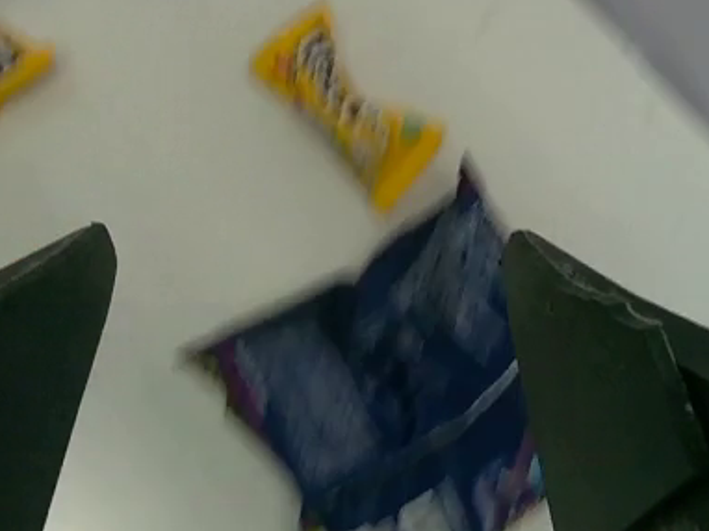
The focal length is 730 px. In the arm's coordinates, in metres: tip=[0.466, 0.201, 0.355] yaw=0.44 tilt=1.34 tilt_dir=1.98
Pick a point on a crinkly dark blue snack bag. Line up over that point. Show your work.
Crinkly dark blue snack bag: pixel (381, 385)
Where the gripper would land: (259, 407)
Offset right in the image ≈ 0.065 m
Offset up in the image ≈ 0.014 m
Image right, in the arm's axes = (cos(yaw), sin(yaw)) = (cos(0.44), sin(0.44)) = (0.905, 0.426)
Image up, in the arm's axes = (-sin(yaw), cos(yaw)) = (-0.426, 0.905)
Move = offset right × image right + offset up × image up = 0.065 × (0.905, 0.426) + 0.014 × (-0.426, 0.905) = (0.053, 0.040) m
Goal = tip + move = (0.466, 0.201) + (0.053, 0.040) = (0.519, 0.241) m
Length of the move = √(0.053² + 0.040²) = 0.066 m
Already lined up (within 0.02 m)? 0.066 ≥ 0.02, so no
